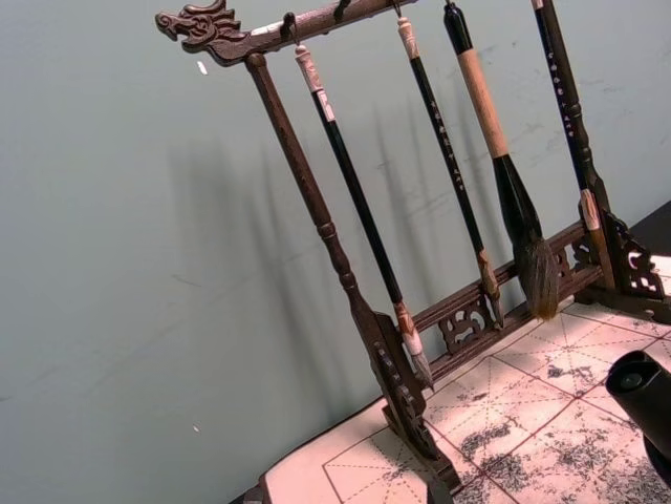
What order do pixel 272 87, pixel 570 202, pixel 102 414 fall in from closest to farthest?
pixel 272 87 → pixel 102 414 → pixel 570 202

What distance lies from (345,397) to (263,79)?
411 millimetres

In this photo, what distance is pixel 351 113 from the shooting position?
0.50m

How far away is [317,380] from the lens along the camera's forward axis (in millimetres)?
534

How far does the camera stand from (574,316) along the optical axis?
493mm

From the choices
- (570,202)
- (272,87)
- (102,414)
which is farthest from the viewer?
(570,202)

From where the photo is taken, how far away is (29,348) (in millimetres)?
421

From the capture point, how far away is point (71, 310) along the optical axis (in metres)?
0.43

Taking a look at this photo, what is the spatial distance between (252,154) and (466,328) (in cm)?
29.7

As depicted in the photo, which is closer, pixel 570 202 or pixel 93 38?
pixel 93 38

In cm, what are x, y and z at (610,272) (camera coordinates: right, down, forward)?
(30.8, 3.0, 46.1)

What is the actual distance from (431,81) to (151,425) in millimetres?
538

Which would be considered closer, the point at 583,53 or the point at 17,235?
the point at 17,235

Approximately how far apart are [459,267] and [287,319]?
25.3 cm

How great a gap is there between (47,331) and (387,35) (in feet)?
1.65

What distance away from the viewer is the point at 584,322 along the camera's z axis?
48.0 centimetres

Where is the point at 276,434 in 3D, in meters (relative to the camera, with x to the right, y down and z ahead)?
(-0.078, 0.240, 0.525)

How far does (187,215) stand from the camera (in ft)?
1.50

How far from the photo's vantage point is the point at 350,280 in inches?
13.81

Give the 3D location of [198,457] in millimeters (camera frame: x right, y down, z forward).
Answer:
(-167, 255, 494)

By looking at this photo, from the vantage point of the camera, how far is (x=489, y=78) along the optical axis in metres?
0.56

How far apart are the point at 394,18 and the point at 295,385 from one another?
0.47 m
